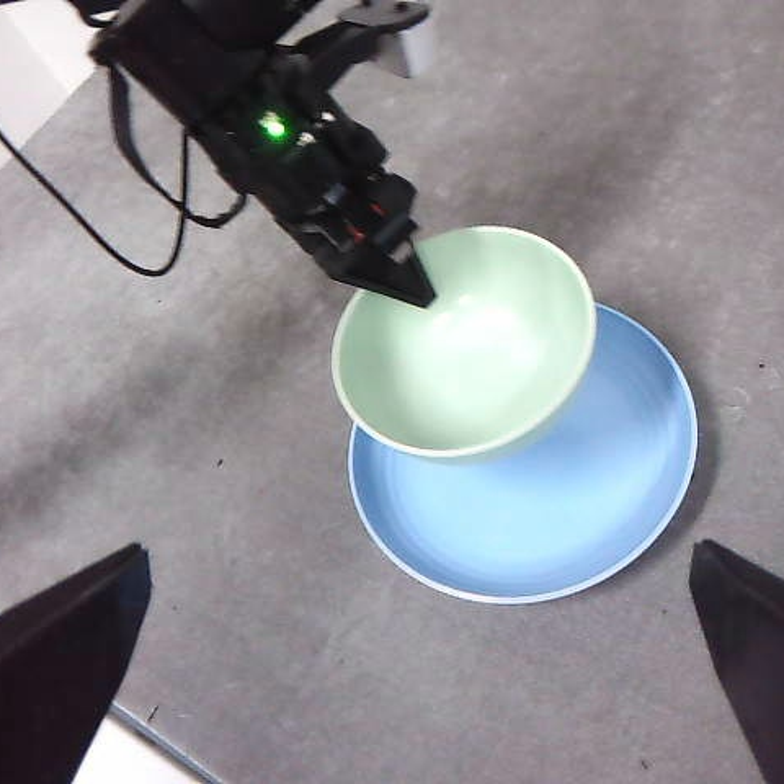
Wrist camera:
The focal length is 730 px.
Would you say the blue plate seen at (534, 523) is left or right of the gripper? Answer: Looks like right.
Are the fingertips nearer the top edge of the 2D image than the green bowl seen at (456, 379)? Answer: No.
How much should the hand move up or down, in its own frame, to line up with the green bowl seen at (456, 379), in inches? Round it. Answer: The up/down offset of the green bowl seen at (456, 379) from the tool axis, in the end effector's frame, is 3 in down.
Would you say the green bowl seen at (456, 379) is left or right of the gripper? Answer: Looks like right.
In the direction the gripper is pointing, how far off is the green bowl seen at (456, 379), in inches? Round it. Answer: 11 in.
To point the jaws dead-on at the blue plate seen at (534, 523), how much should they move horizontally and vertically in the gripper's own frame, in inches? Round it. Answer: You'd move 2 in to the right and 6 in down.
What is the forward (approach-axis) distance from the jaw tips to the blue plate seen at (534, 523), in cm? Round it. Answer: Approx. 25 cm.
